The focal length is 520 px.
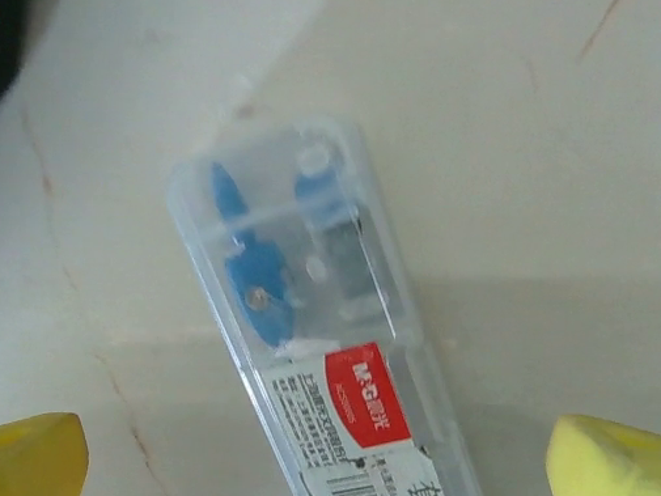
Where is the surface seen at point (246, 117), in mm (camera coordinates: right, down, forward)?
(-18, -28, 111)

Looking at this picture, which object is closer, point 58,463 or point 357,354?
point 58,463

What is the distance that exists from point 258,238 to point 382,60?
0.044m

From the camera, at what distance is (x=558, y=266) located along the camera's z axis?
0.112 meters

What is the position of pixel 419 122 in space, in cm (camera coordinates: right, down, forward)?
(1.8, -2.6, 10.7)

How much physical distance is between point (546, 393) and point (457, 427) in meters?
0.022

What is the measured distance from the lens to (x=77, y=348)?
0.442 ft

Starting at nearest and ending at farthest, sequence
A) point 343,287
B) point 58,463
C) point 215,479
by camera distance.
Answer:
1. point 58,463
2. point 343,287
3. point 215,479

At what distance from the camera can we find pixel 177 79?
0.364ft

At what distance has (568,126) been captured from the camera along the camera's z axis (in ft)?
0.340

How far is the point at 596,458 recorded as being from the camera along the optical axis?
0.264ft

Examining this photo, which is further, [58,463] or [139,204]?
[139,204]

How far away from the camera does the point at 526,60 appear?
0.332 feet

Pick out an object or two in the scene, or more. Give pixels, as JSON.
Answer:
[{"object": "clear plastic case", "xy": [313, 376]}]

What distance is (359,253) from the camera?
104mm

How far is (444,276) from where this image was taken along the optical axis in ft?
0.380

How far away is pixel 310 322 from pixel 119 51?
72 millimetres

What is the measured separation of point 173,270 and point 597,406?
10.5 centimetres
